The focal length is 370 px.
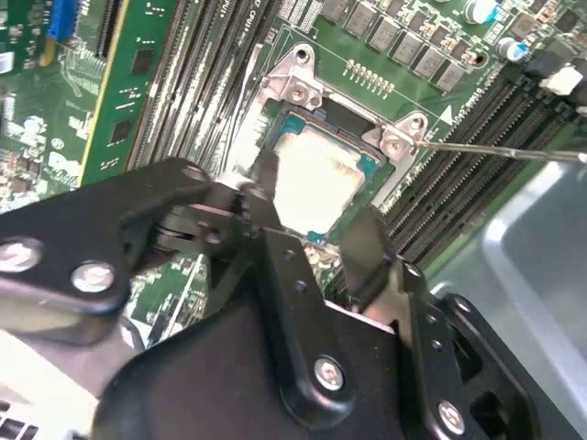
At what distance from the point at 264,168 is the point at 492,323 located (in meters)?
0.118

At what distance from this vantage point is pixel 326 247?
0.190m

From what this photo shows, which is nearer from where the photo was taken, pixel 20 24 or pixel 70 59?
pixel 20 24

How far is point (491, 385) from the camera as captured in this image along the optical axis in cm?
9.2

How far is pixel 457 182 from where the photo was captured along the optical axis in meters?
0.165

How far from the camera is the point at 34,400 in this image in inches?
2.18

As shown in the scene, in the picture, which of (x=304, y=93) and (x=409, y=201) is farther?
(x=409, y=201)

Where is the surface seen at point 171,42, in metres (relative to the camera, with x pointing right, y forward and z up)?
(-0.046, 0.138, 0.067)

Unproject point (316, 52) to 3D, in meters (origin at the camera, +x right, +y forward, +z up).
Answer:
(0.010, 0.142, 0.065)

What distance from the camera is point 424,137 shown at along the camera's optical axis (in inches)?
6.25

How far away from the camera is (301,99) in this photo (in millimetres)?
146

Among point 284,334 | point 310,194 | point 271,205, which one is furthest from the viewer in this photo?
point 310,194

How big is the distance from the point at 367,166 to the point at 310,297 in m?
0.098

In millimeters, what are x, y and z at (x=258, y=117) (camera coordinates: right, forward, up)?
(-14, 156, 43)

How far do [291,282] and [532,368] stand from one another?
0.368ft

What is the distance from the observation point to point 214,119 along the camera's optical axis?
157mm

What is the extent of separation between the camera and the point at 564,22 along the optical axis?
0.133 m

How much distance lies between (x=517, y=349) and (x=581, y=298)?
0.098 ft

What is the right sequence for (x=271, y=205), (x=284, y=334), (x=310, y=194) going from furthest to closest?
(x=310, y=194) → (x=271, y=205) → (x=284, y=334)

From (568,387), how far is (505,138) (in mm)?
97

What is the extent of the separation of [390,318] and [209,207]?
60mm

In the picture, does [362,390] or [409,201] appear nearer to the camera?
[362,390]

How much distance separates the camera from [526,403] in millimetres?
84
